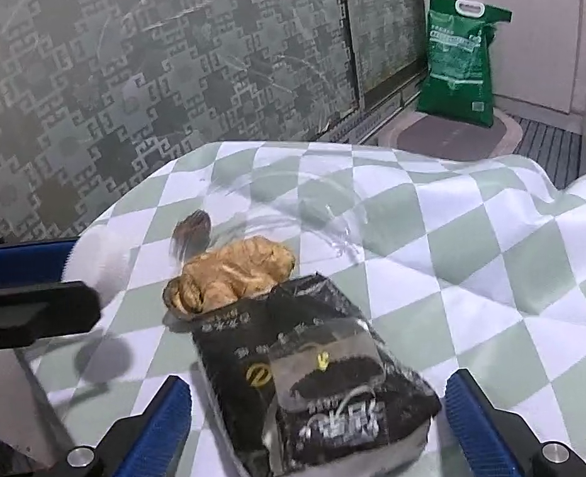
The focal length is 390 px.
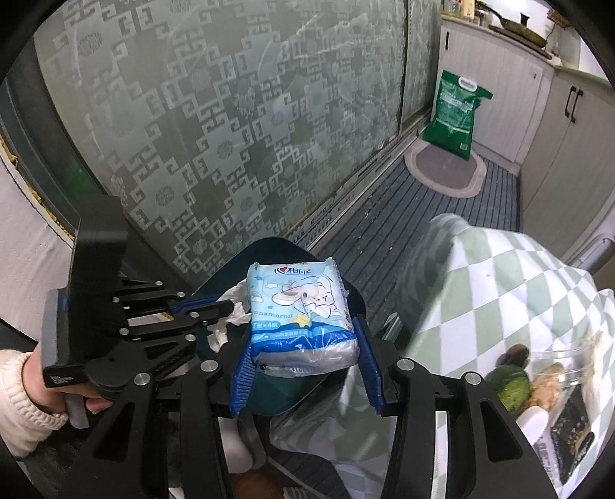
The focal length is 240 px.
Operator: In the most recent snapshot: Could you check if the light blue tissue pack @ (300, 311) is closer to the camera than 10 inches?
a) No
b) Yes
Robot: b
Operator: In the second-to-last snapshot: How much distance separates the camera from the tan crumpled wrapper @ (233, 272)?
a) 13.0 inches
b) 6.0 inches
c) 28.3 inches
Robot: b
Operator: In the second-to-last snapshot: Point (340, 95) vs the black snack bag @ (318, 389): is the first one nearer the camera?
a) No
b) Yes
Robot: a
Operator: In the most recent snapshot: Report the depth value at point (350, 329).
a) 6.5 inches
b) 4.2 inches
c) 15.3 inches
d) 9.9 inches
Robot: b
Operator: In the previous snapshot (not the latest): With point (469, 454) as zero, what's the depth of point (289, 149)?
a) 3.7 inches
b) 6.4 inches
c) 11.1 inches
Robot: b
